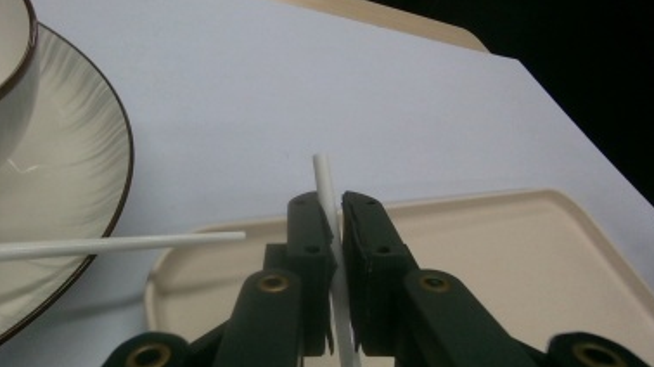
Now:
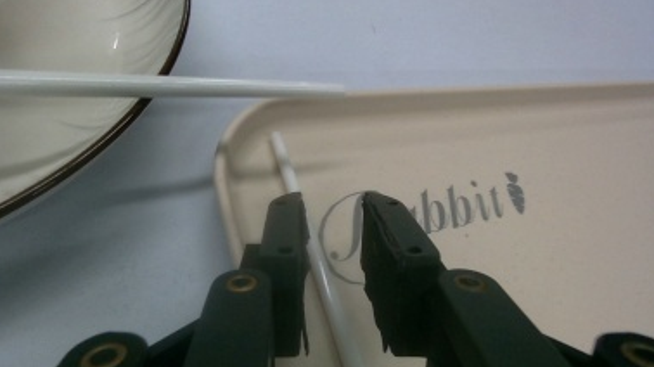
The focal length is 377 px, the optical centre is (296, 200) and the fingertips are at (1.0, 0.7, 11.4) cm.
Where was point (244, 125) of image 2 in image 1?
[172, 256]
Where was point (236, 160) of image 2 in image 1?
[164, 281]
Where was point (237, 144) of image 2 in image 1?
[166, 270]
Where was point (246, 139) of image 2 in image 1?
[174, 264]
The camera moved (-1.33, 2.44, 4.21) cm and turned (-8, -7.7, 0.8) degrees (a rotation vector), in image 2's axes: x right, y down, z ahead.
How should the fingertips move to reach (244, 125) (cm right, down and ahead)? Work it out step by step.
Match in image 1: (172, 256)
Lens distortion: small
Corrected for the turn = (172, 256) rotated by (8, 7.7, -0.8) degrees = (228, 203)
Shift in y = 203 - 125 = 78 px
Pixels from centre = 203 - 200 = 3 px
Depth = (focal length * move down - pixels from centre * move ahead) / shift = (377 * 2.44 - 3 * 4.21) / 78 = (919.88 - 12.63) / 78 = 907.25 / 78 = 11.6 cm
Right of the camera = (x - centre x) * depth / focal length = (244 - 296) * 11.6 / 377 = -1.6 cm
Down from the camera = (y - centre y) * depth / focal length = (125 - 200) * 11.6 / 377 = -2.3 cm
From the fingertips = (right, down, depth) - fingertips = (-1.6, -2.3, 11.6) - (1.0, 0.7, 11.4) = (-2.6, -3.0, 0.2) cm
Is that point where the fingertips would close? no
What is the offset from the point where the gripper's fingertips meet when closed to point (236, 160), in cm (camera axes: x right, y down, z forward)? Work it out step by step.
Match in image 1: (164, 281)
Lens distortion: small
Corrected for the turn = (164, 281) rotated by (8, 7.7, -0.8) degrees = (221, 227)
Shift in y = 227 - 160 = 67 px
Pixels from centre = 227 - 200 = 27 px
Depth = (focal length * move down - pixels from centre * move ahead) / shift = (377 * 2.44 - 27 * 4.21) / 67 = (919.88 - 113.67) / 67 = 806.21 / 67 = 12.0 cm
Right of the camera = (x - centre x) * depth / focal length = (236 - 296) * 12.0 / 377 = -1.9 cm
Down from the camera = (y - centre y) * depth / focal length = (160 - 200) * 12.0 / 377 = -1.3 cm
From the fingertips = (right, down, depth) - fingertips = (-1.9, -1.3, 12.0) - (1.0, 0.7, 11.4) = (-2.9, -2.0, 0.6) cm
Is that point where the fingertips would close? maybe
